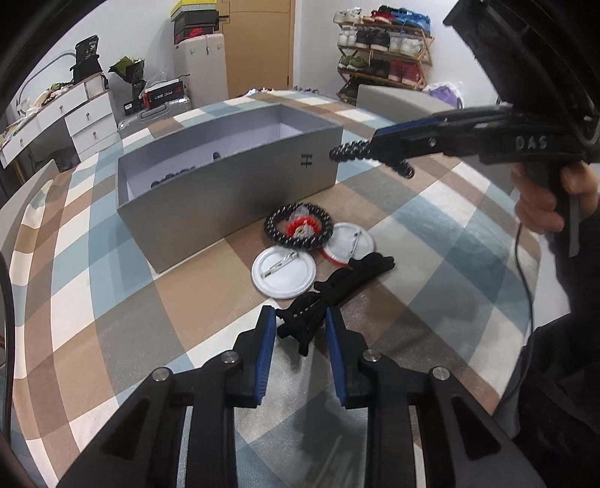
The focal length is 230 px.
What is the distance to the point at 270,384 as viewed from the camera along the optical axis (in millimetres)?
109

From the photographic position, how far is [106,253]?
15.8 centimetres

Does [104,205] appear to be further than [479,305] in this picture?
Yes

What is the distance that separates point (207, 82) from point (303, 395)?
67.70 inches

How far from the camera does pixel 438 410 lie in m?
0.048

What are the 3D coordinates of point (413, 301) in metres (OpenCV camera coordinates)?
(0.078, 0.031, 0.144)

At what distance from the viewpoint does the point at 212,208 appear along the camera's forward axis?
0.486 ft

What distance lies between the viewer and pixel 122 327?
0.394 feet

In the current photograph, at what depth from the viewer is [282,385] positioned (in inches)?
4.31

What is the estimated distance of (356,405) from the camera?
0.067 meters

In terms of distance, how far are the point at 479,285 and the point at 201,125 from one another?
0.291m

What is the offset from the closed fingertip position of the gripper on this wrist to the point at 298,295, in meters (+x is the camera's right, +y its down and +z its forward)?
(-0.001, -0.011, 0.006)

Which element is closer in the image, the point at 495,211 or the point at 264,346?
the point at 264,346

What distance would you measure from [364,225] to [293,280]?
0.081m

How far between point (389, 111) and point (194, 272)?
1.693ft

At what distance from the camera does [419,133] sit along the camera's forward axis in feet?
0.342

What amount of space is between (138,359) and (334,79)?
7.498ft

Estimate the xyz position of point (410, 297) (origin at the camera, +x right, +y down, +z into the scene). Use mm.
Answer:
(76, 28, 146)

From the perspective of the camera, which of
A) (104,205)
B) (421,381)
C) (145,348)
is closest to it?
(421,381)

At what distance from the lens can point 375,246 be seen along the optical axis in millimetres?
173

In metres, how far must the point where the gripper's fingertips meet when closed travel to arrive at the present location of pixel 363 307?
0.041

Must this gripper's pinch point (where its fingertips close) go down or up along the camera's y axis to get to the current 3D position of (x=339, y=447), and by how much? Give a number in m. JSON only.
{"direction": "down", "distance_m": 0.063}

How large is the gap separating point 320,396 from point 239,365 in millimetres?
58

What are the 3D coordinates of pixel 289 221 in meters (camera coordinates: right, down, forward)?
(-0.009, -0.029, 0.185)

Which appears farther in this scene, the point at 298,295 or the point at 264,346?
the point at 298,295

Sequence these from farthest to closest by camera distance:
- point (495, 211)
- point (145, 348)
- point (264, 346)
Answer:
point (495, 211) → point (145, 348) → point (264, 346)

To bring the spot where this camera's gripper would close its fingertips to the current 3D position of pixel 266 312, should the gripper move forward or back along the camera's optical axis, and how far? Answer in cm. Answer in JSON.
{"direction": "back", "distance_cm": 2.1}
